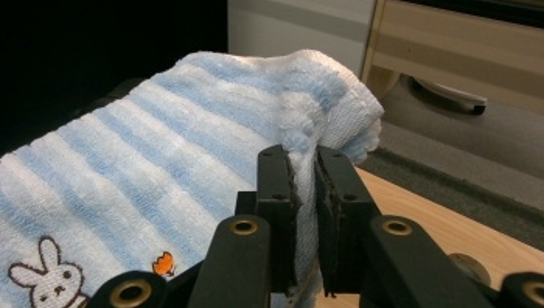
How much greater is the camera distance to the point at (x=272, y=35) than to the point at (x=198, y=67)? My estimate is 1349 mm.
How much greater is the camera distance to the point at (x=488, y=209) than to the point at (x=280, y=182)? My estimate is 1157 mm.
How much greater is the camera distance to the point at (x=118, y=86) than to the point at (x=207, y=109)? My estimate is 1489 mm.
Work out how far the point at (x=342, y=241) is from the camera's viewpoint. Somewhere near 78 mm.
